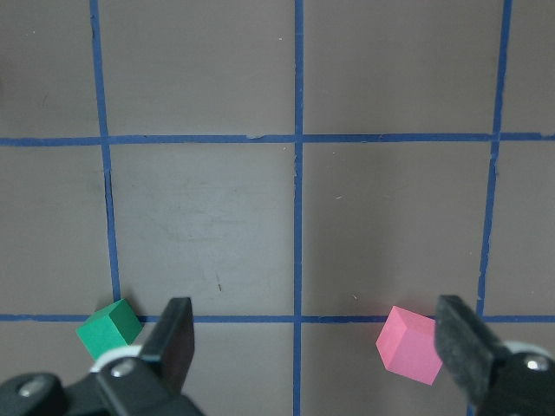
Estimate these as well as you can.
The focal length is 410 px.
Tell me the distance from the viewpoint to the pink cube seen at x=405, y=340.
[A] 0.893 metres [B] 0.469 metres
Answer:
B
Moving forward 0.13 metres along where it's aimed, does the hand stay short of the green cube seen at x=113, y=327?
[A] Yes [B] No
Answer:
A
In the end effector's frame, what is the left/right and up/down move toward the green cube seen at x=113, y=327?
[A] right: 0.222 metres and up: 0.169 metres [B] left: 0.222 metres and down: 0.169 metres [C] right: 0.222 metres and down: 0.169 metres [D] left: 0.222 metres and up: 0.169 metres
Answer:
B
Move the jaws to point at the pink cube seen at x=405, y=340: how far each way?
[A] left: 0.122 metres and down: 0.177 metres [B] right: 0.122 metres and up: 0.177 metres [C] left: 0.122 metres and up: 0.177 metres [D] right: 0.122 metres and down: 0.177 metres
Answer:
D
